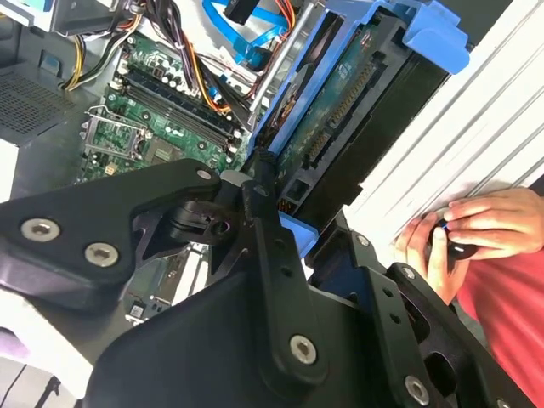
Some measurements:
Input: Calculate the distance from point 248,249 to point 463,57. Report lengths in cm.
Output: approximately 7.9 cm
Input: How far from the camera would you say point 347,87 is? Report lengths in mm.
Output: approximately 109 mm
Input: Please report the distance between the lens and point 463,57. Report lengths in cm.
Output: approximately 9.2 cm
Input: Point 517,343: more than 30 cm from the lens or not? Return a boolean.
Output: true
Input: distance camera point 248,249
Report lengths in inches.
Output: approximately 3.5 in
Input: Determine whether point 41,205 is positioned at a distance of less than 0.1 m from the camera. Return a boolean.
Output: true
